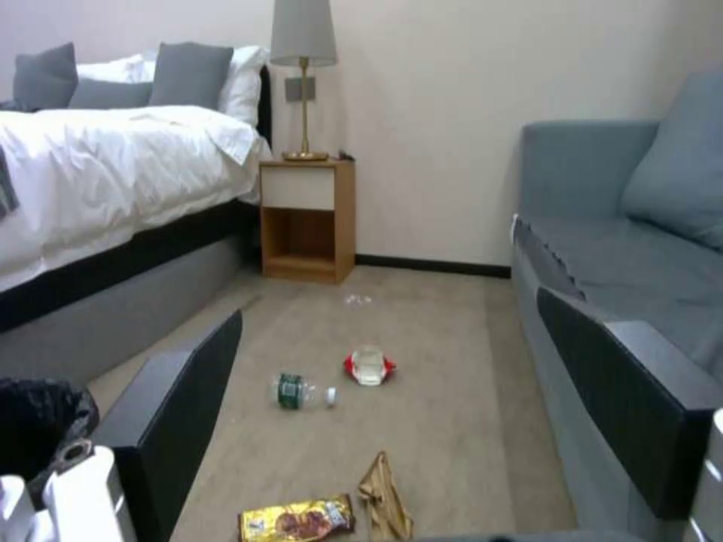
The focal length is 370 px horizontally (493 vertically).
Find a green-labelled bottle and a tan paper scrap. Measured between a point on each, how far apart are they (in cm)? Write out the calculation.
Green-labelled bottle: pixel (299, 393), depth ≈ 95.4 cm
Tan paper scrap: pixel (385, 492), depth ≈ 67.9 cm
Offset across the image ≈ 21.4 cm
Depth offset = 95.4 - 67.9 = 27.5 cm
Straight-line distance = √(offset across the image² + depth offset²) = √(21.4² + 27.5²) = 34.8 cm
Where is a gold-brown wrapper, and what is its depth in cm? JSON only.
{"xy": [297, 519], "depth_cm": 66.7}
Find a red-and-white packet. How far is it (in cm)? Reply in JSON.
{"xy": [371, 369], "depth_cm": 107.6}
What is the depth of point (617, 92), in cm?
163.3
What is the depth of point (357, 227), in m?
2.050
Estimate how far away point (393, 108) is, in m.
1.888
